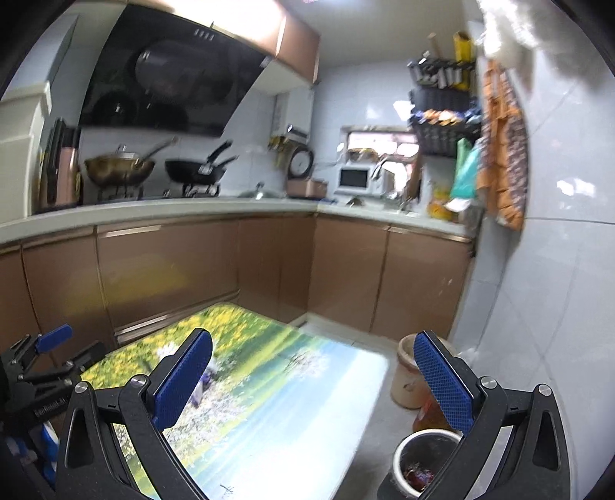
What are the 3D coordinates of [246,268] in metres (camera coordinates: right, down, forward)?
(-0.291, 0.027, 1.003)

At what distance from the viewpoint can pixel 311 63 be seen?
3.937ft

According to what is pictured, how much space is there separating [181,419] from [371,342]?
1211mm

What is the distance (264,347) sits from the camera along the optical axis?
1.879 feet

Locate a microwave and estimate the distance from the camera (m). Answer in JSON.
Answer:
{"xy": [355, 179], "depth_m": 1.760}

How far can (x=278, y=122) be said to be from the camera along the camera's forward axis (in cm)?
157.5

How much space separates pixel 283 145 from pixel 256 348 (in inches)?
62.86

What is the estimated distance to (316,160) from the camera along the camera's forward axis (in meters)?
1.917

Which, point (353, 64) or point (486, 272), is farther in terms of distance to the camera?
point (353, 64)

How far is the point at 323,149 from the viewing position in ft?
6.131

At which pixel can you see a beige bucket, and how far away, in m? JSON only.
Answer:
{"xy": [406, 375], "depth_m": 0.847}

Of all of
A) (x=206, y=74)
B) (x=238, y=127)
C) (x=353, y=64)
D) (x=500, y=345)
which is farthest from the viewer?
(x=353, y=64)

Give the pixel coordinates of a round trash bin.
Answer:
[423, 458]

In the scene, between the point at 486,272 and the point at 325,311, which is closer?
the point at 486,272

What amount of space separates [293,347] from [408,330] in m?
0.874

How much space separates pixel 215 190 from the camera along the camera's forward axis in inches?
41.55

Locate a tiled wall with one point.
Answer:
[557,308]

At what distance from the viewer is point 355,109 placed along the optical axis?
1.655 m

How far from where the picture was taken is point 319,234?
140.9 cm

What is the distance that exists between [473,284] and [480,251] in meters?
0.144

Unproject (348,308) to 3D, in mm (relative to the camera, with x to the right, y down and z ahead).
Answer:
(213, 274, 1396)

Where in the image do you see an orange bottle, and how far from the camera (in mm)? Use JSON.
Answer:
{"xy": [428, 417], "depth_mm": 674}
